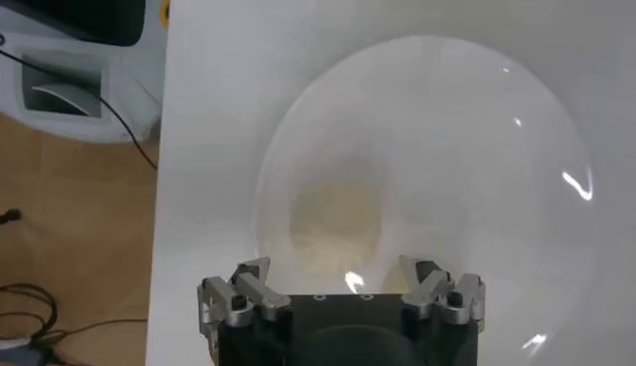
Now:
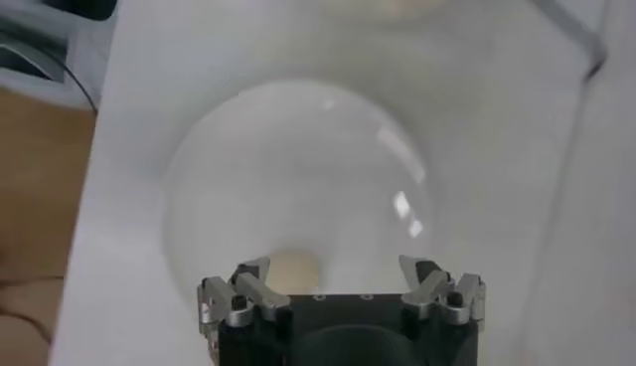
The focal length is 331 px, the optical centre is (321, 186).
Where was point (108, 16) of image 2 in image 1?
[137, 39]
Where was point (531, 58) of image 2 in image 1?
out of view
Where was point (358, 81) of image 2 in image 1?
[470, 36]
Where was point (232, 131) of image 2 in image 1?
[328, 119]
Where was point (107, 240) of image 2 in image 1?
[190, 276]
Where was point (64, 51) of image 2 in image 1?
[98, 84]
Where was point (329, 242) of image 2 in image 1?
[462, 245]
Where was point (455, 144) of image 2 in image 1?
[601, 99]
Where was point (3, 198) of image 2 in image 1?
[53, 245]
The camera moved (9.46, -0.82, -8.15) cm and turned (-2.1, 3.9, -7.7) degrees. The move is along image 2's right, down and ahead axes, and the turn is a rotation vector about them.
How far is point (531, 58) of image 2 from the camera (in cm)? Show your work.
Same point in image 1: out of view, so can't triangulate
Depth by eye ≈ 43.2 cm
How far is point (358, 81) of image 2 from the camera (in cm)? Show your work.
Same point in image 1: (470, 36)
Lens distortion: small
Without the rotation = (470, 36) rotated by (2.1, -3.9, 7.7) degrees = (465, 46)
Parallax in x = 465 - 358 = 107 px
Pixels from centre = 465 - 321 = 144 px
Depth = (focal length × move right - pixels from centre × move ahead) / parallax = (331 × 9.46 - 144 × (-8.15)) / 107 = (3131.26 - (-1173.6)) / 107 = 4304.86 / 107 = 40.2 cm
